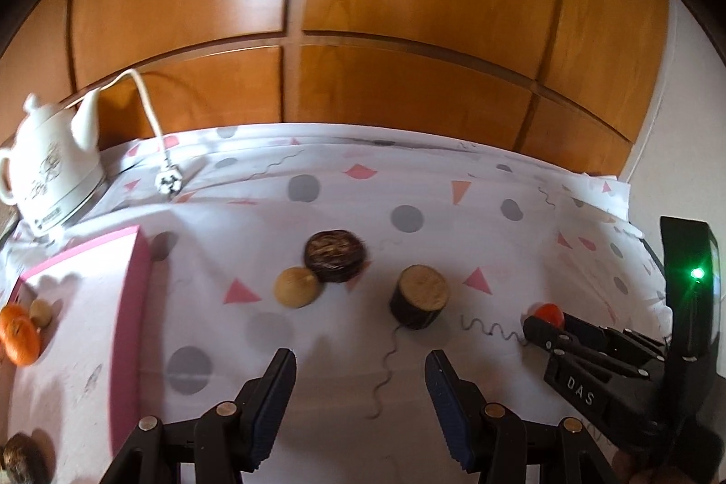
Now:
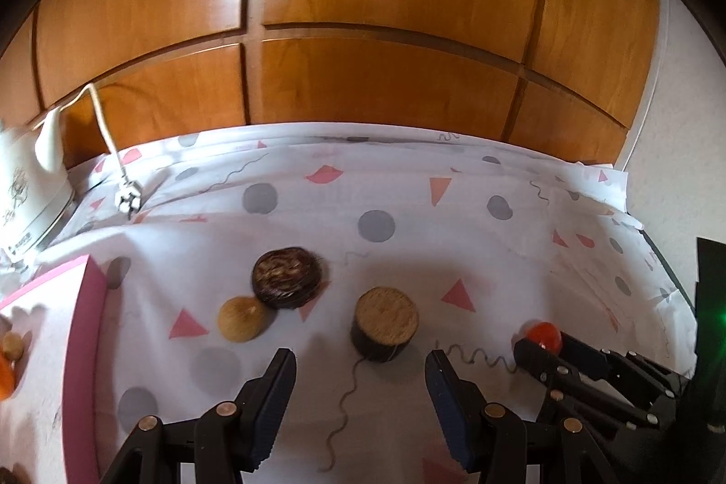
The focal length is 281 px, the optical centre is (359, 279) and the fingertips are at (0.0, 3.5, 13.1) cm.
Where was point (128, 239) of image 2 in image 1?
[175, 216]
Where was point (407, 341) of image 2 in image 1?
[441, 309]
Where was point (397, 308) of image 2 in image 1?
[432, 282]
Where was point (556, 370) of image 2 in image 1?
[558, 338]
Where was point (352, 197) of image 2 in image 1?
[385, 193]
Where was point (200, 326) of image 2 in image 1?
[253, 294]
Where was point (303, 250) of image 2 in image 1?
[349, 233]
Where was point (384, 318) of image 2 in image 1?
[422, 289]
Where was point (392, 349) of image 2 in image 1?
[428, 315]
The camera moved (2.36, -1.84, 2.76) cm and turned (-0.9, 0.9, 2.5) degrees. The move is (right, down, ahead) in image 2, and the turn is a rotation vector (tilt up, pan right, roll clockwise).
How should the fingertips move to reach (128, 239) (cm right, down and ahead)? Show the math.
In image 1: (175, 216)
Lens distortion: too large to triangulate
Depth ≈ 17.1 cm
Right of the camera ≈ -19.0 cm
Down from the camera ≈ -3.3 cm
Offset = (right, down, depth) - fingertips = (-19.0, -3.3, 17.1) - (0.0, 3.5, 13.1) = (-19.0, -6.8, 4.0) cm
Between the fingers? no
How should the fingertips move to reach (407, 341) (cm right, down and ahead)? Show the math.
In image 1: (441, 309)
Lens distortion: small
Without the rotation = (441, 309) rotated by (0.9, -0.9, -2.5) degrees = (437, 301)
Shift in y = 301 - 341 = -40 px
Pixels from centre = 301 - 279 = 22 px
Depth = (focal length · move down - pixels from centre · move ahead) / shift = (281 · (-1.84) - 22 · 2.76) / (-40) = (-517.04 - 60.72) / (-40) = -577.76 / (-40) = 14.4 cm
Right of the camera = (x - centre x) · depth / focal length = (407 - 359) · 14.4 / 281 = 2.5 cm
Down from the camera = (y - centre y) · depth / focal length = (341 - 279) · 14.4 / 281 = 3.2 cm
Offset = (right, down, depth) - fingertips = (2.5, 3.2, 14.4) - (0.0, 3.5, 13.1) = (2.5, -0.3, 1.3) cm
Between the fingers? maybe
